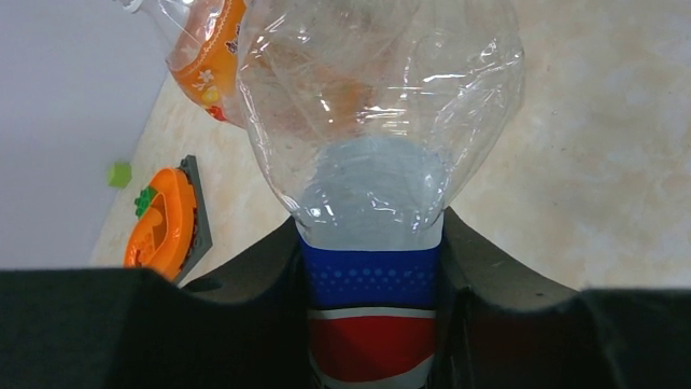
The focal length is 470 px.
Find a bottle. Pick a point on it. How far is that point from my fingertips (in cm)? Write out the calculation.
Where the fingertips would meet: pixel (374, 195), depth ≈ 14.9 cm
Bottle: pixel (384, 2), depth ≈ 9.3 cm
Forward = object depth − fingertip depth = 9.3 − 14.9 = -5.6 cm
Right of the fingertips ≈ 0.2 cm
Down from the fingertips ≈ -4.6 cm
Straight-line distance = √(forward² + right² + down²) = √((-5.6)² + 0.2² + (-4.6)²) = 7.2 cm
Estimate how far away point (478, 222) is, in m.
0.283
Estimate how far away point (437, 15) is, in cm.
9.5
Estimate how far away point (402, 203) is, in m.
0.089
